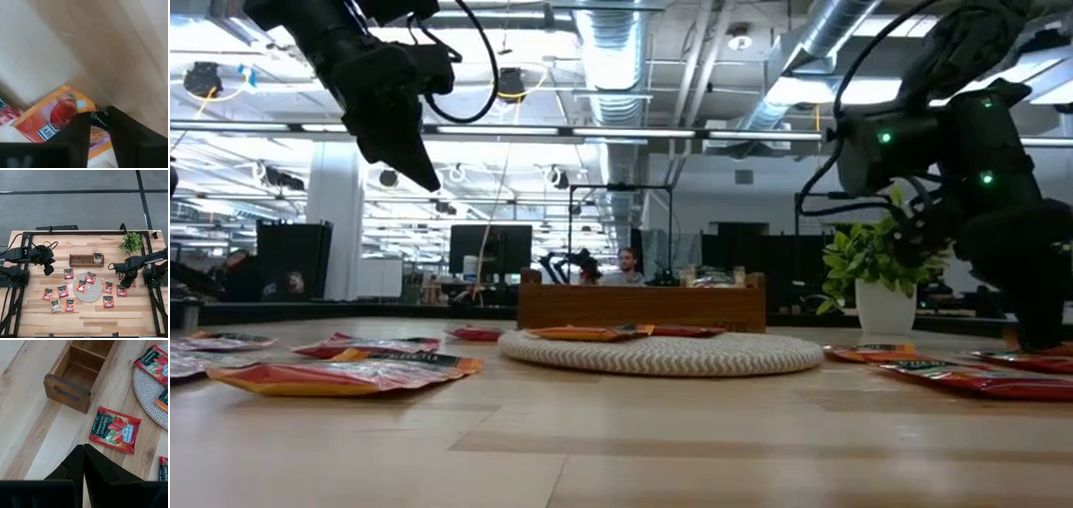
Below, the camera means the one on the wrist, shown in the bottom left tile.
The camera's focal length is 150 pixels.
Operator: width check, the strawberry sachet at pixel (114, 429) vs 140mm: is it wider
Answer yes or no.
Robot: No
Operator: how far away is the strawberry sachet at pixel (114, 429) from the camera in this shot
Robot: About 0.250m.
